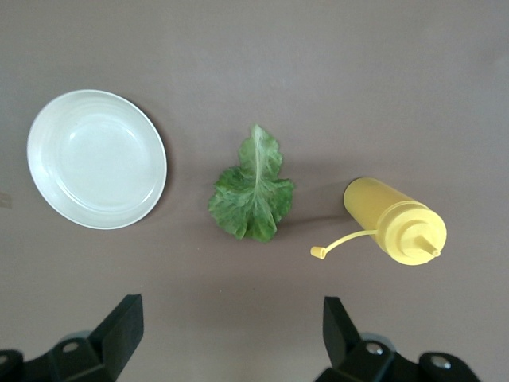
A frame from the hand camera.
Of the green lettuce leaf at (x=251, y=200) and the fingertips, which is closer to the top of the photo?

the green lettuce leaf at (x=251, y=200)

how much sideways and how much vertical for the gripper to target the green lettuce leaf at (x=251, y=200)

0.7 cm to the right / 1.4 cm up

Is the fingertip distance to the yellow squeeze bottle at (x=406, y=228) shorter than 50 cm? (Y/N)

Y

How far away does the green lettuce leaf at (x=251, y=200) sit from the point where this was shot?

44.9 cm

